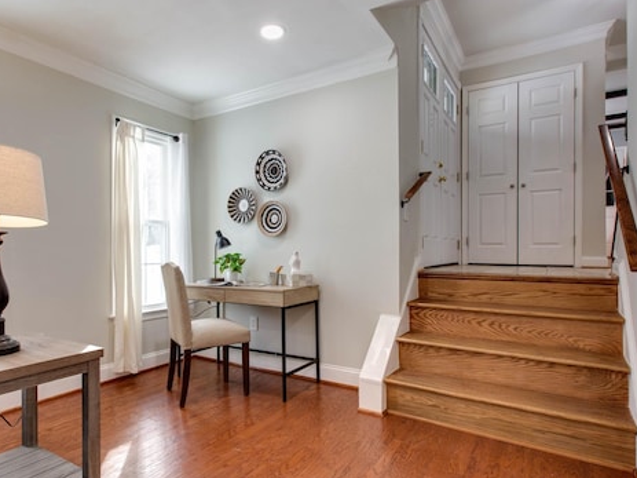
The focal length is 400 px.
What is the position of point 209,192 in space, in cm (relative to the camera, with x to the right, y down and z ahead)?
(-108, -46, 393)

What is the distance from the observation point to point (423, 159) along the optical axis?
3393 mm

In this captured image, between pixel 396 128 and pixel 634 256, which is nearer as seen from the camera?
pixel 634 256

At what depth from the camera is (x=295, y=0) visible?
93.6 inches

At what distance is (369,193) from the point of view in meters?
3.11

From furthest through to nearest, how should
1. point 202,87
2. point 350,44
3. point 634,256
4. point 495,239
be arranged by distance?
point 495,239 → point 202,87 → point 350,44 → point 634,256

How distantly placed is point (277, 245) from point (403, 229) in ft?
3.66

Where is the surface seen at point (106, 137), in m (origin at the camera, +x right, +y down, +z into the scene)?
(-1.71, -0.82, 3.18)

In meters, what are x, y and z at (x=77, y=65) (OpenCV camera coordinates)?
(-1.81, -1.30, 2.96)

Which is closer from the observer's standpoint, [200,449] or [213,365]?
[200,449]

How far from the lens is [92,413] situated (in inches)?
62.6

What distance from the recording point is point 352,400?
9.35 feet

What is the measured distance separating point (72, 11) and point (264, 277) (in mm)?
2337

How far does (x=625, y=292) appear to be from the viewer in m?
2.48

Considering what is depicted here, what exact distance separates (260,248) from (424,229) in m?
1.42

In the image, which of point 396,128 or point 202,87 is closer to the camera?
point 396,128

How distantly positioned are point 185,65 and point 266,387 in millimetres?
2585

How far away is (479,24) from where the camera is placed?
3641mm

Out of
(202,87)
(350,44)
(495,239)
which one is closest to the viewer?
(350,44)

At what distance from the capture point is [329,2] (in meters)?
2.42

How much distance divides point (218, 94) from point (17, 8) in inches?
66.1

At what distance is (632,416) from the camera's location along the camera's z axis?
2.07m

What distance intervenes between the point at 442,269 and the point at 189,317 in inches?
87.3
